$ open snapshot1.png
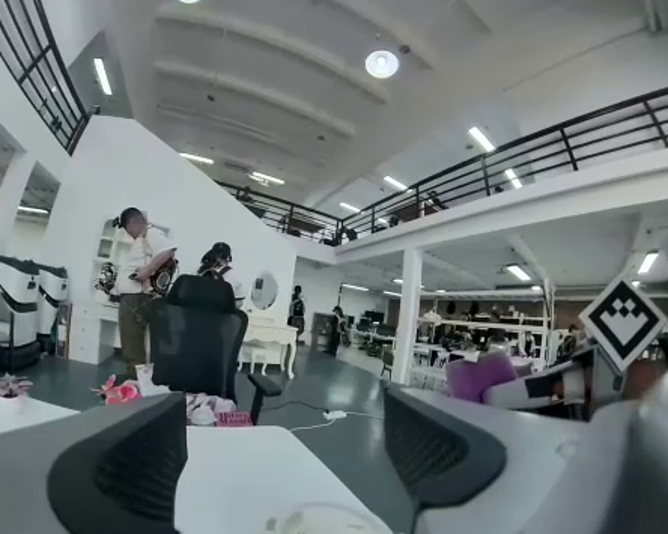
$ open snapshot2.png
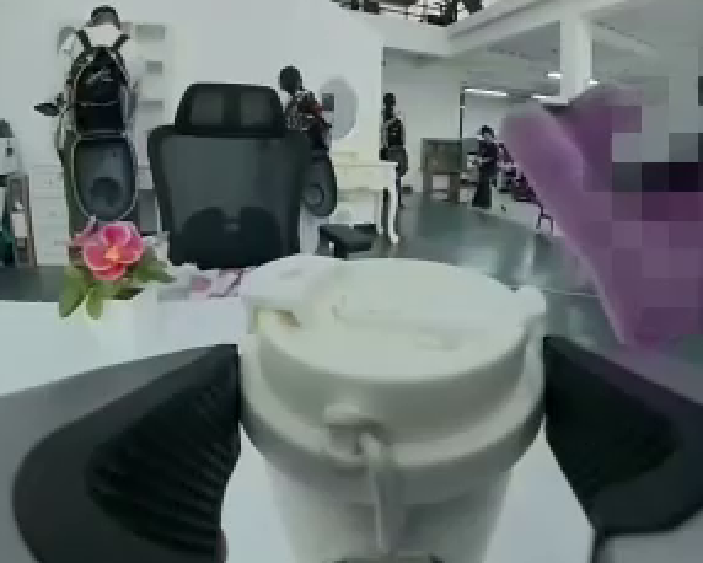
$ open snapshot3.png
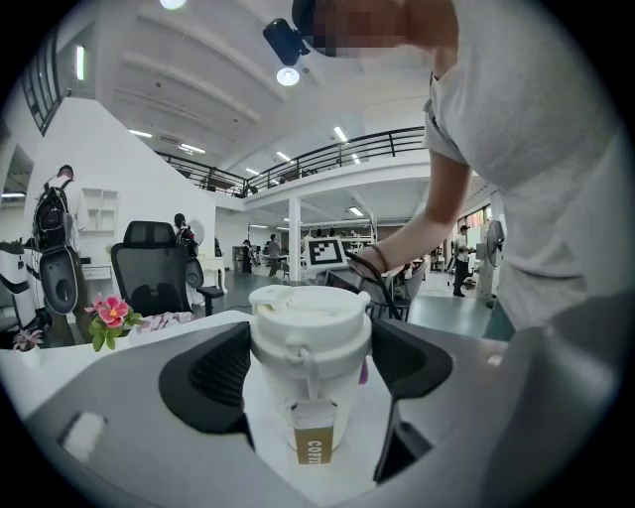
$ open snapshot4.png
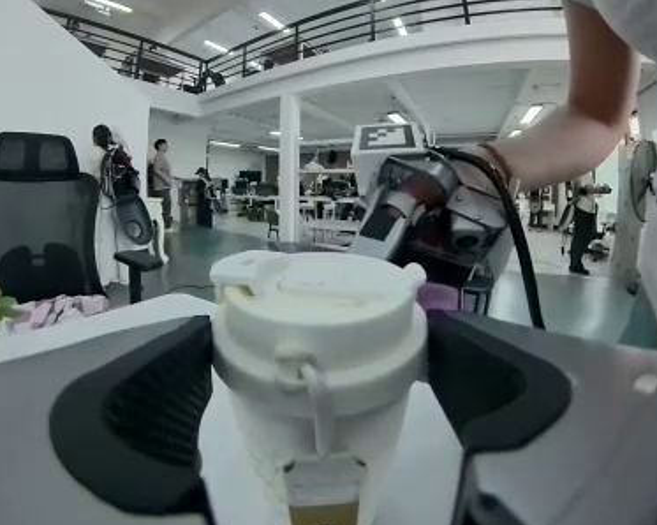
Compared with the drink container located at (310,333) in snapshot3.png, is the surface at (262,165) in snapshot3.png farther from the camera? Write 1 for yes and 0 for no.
1
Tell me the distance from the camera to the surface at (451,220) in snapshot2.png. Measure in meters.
About 4.76 meters from the camera.
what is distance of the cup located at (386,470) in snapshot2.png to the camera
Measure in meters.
I'd say 0.07 meters.
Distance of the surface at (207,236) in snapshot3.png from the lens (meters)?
Estimated at 2.90 meters.
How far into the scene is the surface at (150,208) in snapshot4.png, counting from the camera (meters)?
The camera is 2.72 meters from the surface at (150,208) in snapshot4.png.
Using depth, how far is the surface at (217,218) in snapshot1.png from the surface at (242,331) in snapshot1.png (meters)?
Looks like 2.56 meters.
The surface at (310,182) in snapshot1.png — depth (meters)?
About 8.03 meters from the camera.
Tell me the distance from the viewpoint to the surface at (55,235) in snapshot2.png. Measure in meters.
Maybe 2.52 meters.
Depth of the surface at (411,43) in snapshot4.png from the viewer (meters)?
Roughly 2.47 meters.
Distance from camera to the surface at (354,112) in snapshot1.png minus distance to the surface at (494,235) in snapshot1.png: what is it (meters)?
By about 2.44 meters.
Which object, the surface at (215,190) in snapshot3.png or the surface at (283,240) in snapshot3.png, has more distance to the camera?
My answer is the surface at (283,240) in snapshot3.png.
